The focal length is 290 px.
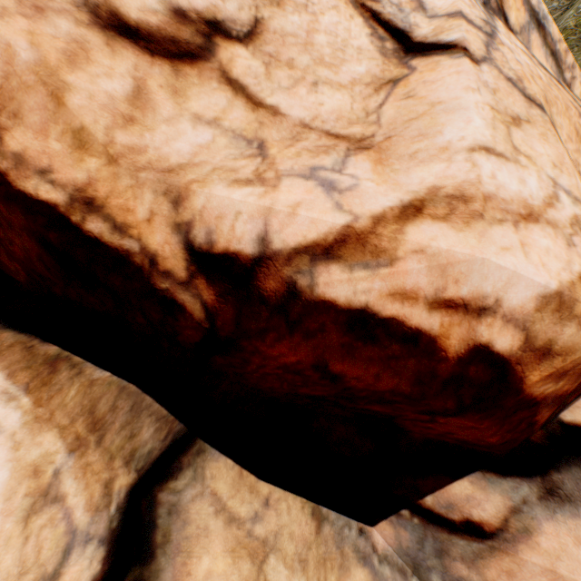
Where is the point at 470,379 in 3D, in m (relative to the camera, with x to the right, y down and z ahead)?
(1.70, 0.83, 2.74)

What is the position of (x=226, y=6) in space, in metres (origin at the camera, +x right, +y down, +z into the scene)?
(-0.81, -3.61, 3.70)

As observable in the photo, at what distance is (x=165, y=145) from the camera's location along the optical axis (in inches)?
123

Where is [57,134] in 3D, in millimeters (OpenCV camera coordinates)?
(-2203, -1473, 2748)

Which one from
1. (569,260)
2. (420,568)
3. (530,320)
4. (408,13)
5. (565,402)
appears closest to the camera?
(530,320)

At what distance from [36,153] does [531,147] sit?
5.48 m

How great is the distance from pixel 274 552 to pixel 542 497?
311 centimetres

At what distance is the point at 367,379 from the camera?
2875 millimetres

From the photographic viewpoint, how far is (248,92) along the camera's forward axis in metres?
3.58

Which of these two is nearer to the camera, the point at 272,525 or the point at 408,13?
the point at 272,525

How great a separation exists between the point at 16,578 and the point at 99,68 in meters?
4.51

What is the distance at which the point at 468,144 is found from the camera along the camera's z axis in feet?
10.6

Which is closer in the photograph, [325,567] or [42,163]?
[42,163]

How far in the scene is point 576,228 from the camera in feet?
10.3

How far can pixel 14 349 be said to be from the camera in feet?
11.0

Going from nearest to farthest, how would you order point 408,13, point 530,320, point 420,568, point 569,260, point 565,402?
1. point 530,320
2. point 569,260
3. point 565,402
4. point 420,568
5. point 408,13

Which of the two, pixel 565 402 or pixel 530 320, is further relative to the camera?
pixel 565 402

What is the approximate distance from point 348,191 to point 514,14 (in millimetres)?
7426

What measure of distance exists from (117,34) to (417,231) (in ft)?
11.9

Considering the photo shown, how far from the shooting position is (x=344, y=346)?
283cm

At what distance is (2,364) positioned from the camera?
3.19m

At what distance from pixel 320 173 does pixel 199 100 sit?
5.52ft

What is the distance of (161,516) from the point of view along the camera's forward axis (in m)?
3.44
